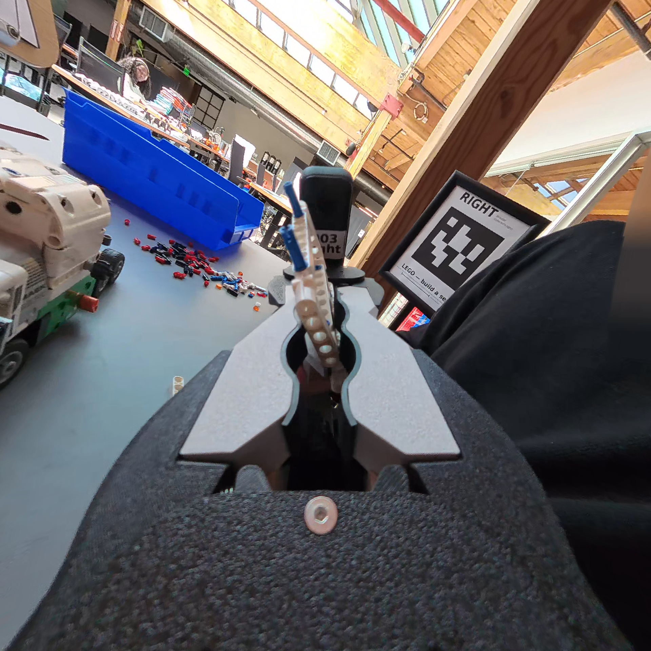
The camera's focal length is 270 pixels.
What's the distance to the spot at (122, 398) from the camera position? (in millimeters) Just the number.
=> 174
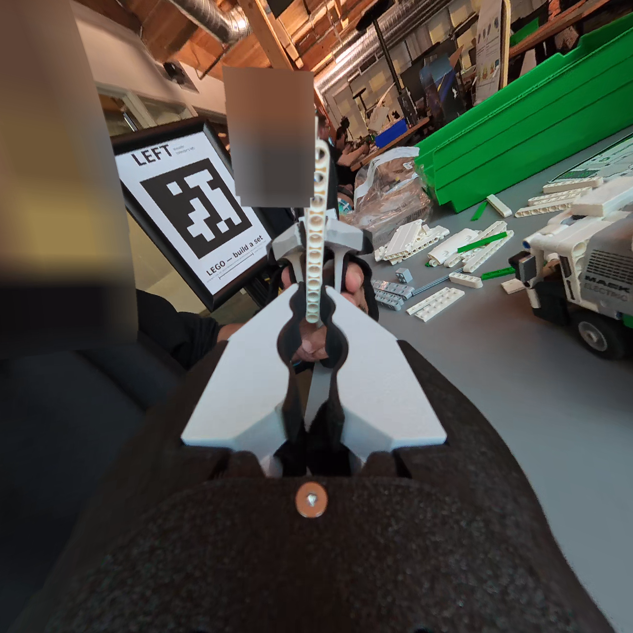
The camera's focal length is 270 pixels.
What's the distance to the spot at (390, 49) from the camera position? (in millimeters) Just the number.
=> 4990
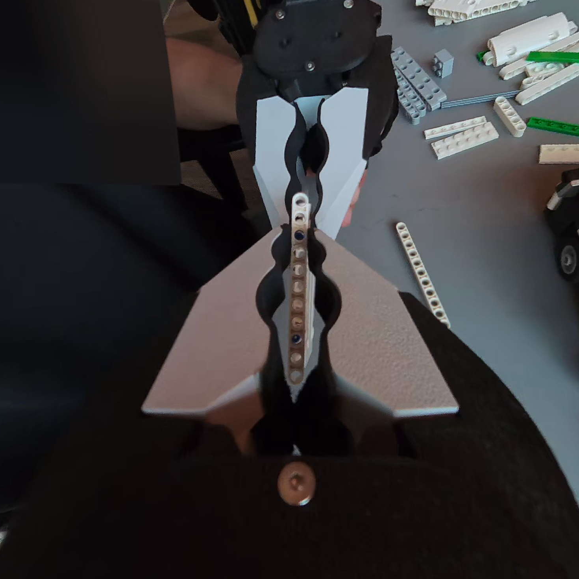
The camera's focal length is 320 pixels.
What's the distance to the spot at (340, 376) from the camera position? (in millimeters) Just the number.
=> 72
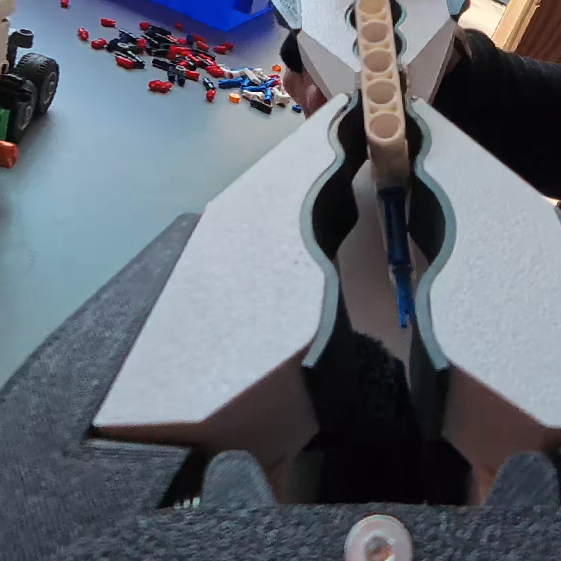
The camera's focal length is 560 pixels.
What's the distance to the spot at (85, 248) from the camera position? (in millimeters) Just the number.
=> 252
